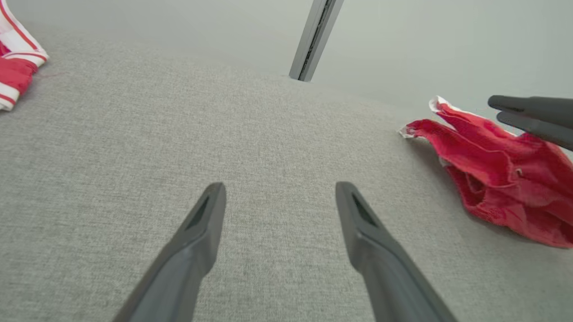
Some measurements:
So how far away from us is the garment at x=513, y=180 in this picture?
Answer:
around 23.1 centimeters
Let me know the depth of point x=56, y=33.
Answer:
around 30.5 centimeters
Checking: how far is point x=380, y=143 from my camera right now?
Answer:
around 31.5 centimeters
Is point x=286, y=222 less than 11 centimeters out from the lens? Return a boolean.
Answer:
false
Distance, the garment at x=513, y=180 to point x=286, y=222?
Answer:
around 20.3 centimeters
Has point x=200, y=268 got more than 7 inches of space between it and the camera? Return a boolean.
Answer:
false
